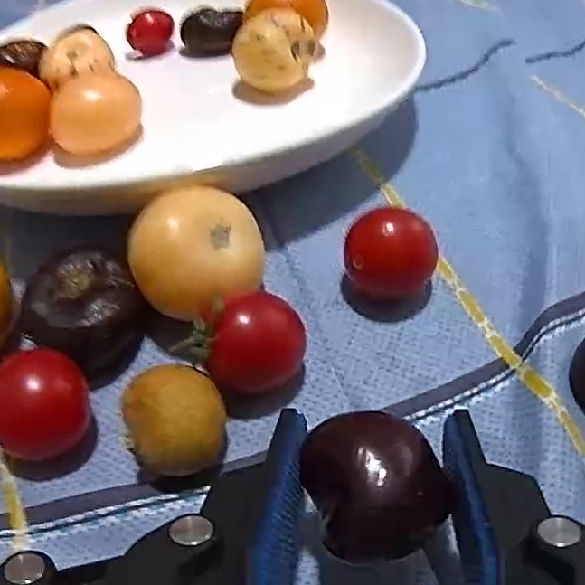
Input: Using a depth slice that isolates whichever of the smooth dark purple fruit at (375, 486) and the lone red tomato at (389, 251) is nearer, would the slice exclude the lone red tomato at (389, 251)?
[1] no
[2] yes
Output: 2
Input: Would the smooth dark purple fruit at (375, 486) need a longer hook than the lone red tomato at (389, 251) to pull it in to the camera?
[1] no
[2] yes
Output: 1
